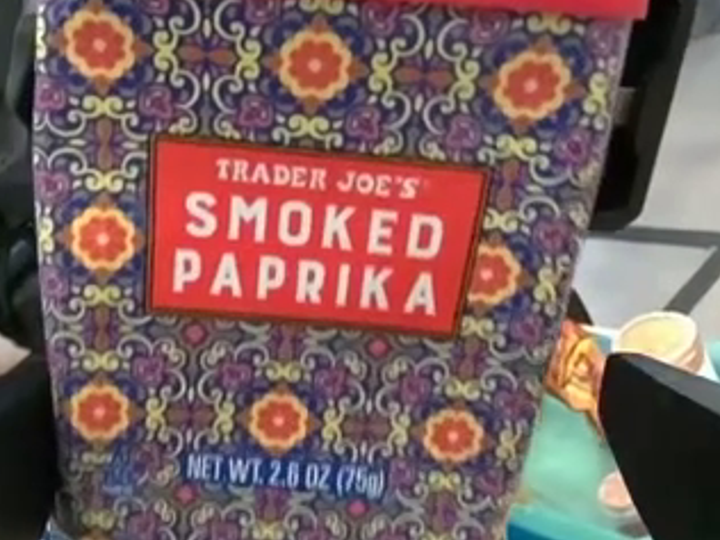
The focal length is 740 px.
As the crow flies, the smoked paprika tin located at (322, 228) to the spot at (664, 55) is 14 cm.
From the viewpoint of this photo, the smoked paprika tin located at (322, 228) is 8 cm away.
From where the picture was taken, the spot at (90, 199) is about 8 cm away.
